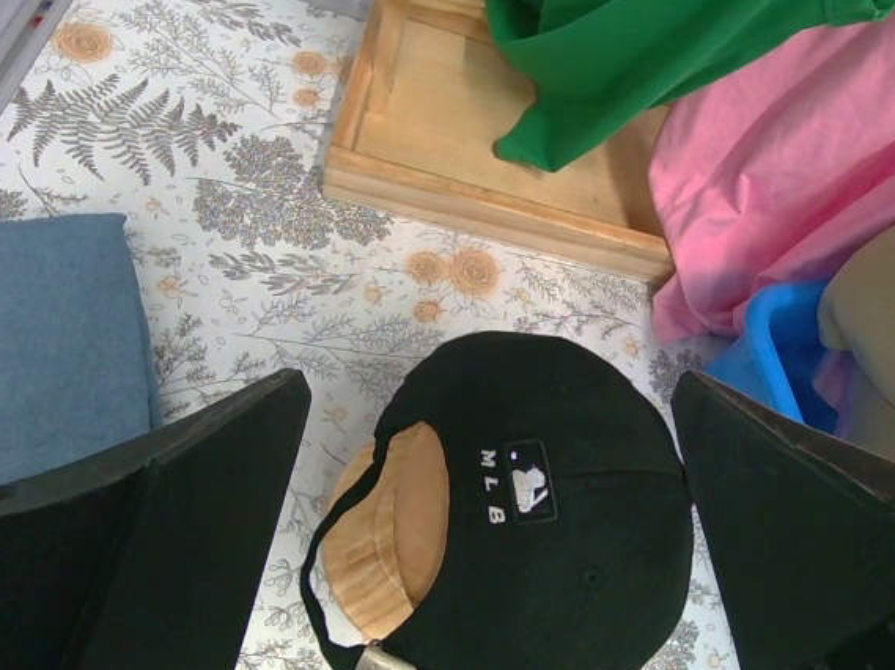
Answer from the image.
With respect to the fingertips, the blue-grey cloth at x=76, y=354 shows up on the left side of the frame.
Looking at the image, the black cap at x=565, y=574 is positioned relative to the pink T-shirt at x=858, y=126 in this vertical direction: down.
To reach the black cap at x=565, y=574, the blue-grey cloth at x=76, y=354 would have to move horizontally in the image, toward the right.
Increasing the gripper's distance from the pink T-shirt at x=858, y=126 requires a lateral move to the left.
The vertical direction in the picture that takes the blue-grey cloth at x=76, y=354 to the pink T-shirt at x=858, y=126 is up.
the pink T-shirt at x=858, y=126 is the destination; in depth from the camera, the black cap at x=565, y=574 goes farther
